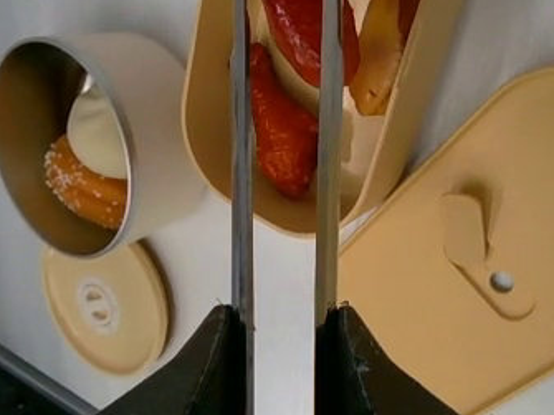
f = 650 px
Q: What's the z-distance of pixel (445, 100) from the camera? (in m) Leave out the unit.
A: 0.271
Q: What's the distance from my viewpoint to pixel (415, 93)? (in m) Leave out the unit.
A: 0.255
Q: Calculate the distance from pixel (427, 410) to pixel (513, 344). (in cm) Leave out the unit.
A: 21.2
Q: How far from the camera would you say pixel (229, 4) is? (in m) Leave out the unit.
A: 0.293
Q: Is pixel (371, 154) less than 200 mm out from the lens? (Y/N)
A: N
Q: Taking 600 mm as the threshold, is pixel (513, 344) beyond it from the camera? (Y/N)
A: N
